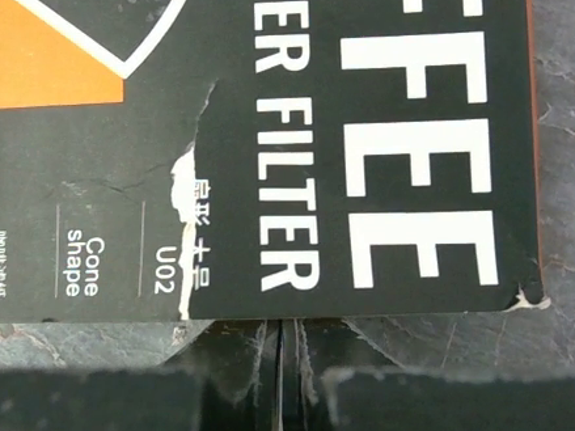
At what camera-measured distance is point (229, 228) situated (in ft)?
0.348

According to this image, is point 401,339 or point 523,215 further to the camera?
point 401,339

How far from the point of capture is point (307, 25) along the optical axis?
0.106 metres

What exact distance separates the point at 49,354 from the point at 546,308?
0.144 metres

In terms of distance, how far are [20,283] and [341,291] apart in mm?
62

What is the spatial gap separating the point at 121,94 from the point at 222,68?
0.020 m

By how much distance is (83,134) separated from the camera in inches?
4.29

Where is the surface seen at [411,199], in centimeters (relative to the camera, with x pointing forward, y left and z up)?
(10.4, -2.3, 0.3)

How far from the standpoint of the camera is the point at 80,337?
0.168m

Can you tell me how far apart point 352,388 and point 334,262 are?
7.0 centimetres

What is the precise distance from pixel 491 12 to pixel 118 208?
79 mm

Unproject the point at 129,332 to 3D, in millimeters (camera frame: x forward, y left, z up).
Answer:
(166, 46, -34)

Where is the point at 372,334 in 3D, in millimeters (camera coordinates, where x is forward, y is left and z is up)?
(160, -24, -33)

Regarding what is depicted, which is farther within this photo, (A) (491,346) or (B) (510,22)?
(A) (491,346)

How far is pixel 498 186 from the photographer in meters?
0.104

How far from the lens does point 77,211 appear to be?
0.109 m

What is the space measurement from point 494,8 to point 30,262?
0.101m

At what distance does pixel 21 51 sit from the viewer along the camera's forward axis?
11.0 cm

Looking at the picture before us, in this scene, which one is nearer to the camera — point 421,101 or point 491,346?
point 421,101

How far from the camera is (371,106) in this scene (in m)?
0.105

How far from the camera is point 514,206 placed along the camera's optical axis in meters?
0.103
